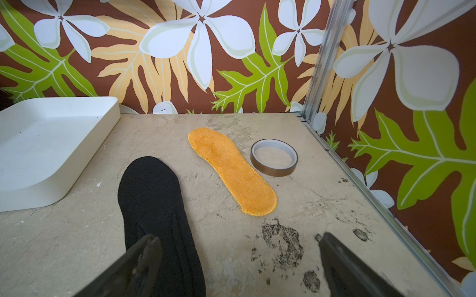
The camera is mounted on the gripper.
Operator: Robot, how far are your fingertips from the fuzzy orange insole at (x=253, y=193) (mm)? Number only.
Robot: 157
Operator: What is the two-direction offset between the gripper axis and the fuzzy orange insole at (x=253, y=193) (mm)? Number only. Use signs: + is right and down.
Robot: [24, 80]
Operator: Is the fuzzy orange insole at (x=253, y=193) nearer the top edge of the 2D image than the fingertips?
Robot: yes
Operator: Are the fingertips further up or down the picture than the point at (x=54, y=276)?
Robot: up
